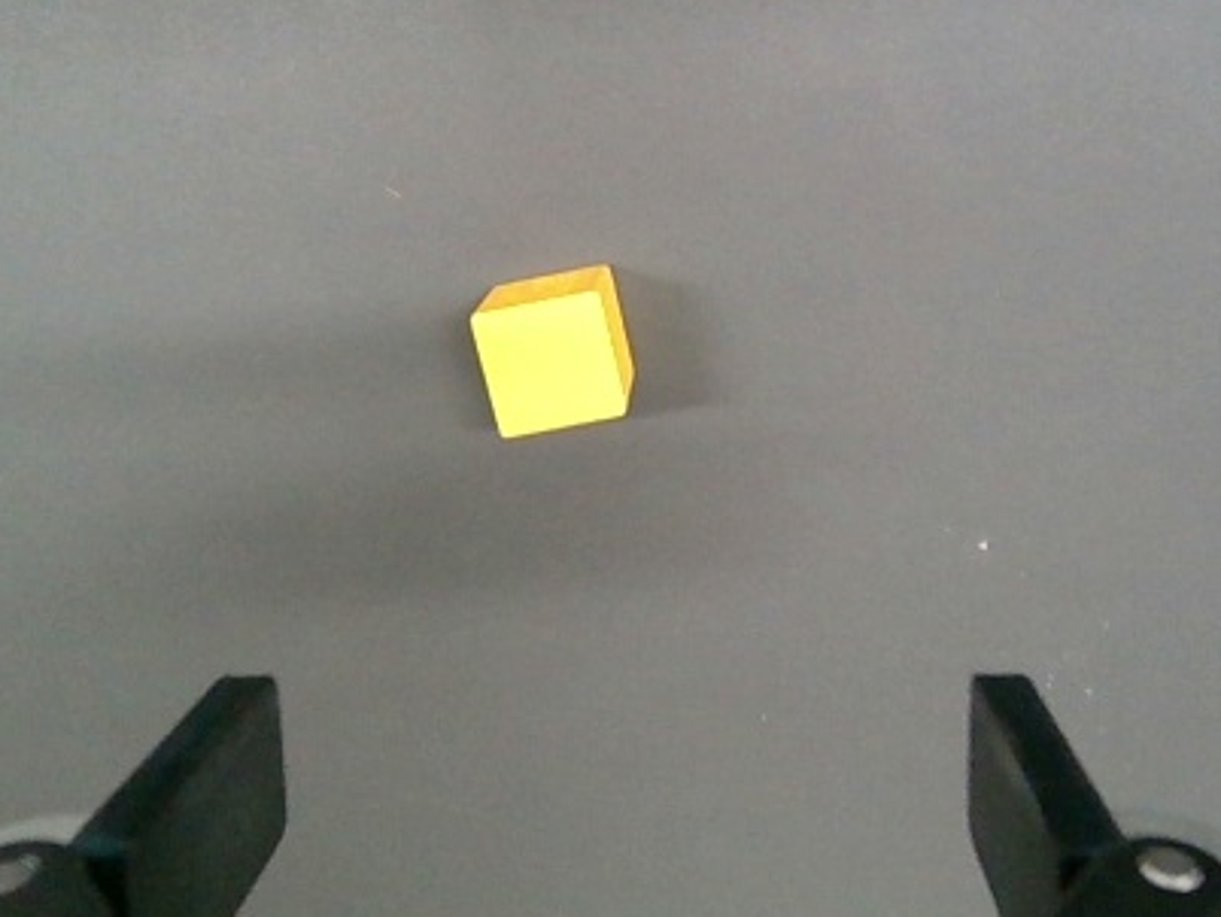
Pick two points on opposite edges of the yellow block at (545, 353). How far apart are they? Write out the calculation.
Actual size ~ 5.5 cm
Edge pixels: (482, 366), (625, 337)
Apparent size = sqrt((625 - 482)**2 + (366 - 337)**2) = 146 px
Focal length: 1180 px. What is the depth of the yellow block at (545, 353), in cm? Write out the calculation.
Depth = focal length * actual size / apparent size = 1180 * 5.5 / 146 = 44.5 cm
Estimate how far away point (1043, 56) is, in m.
0.46
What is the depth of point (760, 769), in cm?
53.6
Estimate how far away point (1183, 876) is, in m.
0.10
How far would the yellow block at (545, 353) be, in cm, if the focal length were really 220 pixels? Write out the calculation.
Depth = focal length * actual size / apparent size = 220 * 5.5 / 146 = 8.3 cm
